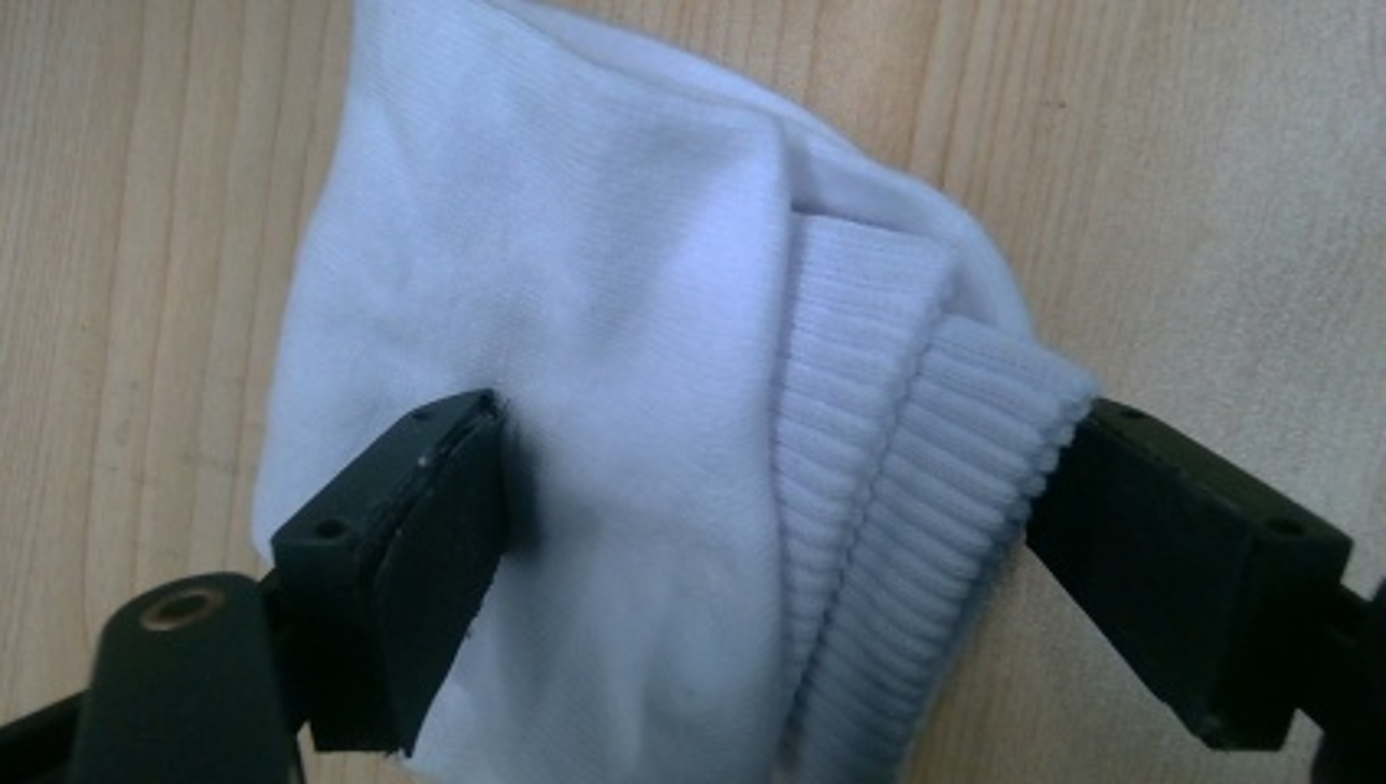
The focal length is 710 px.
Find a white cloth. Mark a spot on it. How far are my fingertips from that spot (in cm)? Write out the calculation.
Where the fingertips would meet: pixel (757, 433), depth ≈ 11.2 cm
White cloth: pixel (609, 243), depth ≈ 9.2 cm
Ahead = object depth - fingertip depth = 9.2 - 11.2 = -2.0 cm
Right of the fingertips ≈ -2.1 cm
Down from the fingertips ≈ -2.6 cm
Total distance = √(ahead² + right² + down²) = √((-2.0)² + (-2.1)² + (-2.6)²) = 3.9 cm
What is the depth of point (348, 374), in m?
0.105
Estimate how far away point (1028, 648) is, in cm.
10.7
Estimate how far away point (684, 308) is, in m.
0.088
